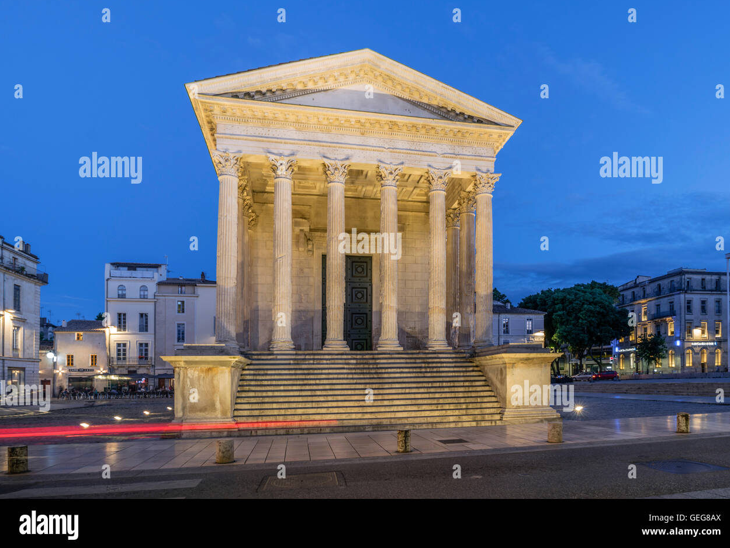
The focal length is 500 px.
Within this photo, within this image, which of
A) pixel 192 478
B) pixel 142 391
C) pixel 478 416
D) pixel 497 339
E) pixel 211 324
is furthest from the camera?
pixel 497 339

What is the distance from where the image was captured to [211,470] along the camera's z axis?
11266 mm

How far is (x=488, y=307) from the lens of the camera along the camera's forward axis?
79.4 feet

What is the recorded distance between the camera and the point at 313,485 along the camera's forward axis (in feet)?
31.5

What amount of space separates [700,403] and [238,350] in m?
25.7

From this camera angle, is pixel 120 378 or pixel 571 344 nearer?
pixel 120 378

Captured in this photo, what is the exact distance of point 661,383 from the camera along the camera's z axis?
40744mm

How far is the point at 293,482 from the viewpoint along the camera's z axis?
990cm

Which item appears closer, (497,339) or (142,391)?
(142,391)

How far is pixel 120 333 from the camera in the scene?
200 feet

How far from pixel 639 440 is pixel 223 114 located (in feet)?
66.6

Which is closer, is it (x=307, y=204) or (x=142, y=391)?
(x=307, y=204)

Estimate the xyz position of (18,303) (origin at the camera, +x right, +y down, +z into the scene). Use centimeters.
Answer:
(-3208, 275, 4708)

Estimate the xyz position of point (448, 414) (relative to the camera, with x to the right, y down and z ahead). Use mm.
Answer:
(3120, 5253, 18839)

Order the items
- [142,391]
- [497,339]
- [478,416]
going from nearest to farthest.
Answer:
[478,416]
[142,391]
[497,339]

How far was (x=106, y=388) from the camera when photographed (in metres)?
55.2

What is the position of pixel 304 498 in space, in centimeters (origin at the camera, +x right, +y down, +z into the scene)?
(-102, 378, 853)

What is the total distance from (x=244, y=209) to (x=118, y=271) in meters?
42.4

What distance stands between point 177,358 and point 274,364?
5.03 m

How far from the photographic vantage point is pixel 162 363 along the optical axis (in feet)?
205

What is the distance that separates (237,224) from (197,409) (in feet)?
27.9

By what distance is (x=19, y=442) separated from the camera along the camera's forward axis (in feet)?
55.8
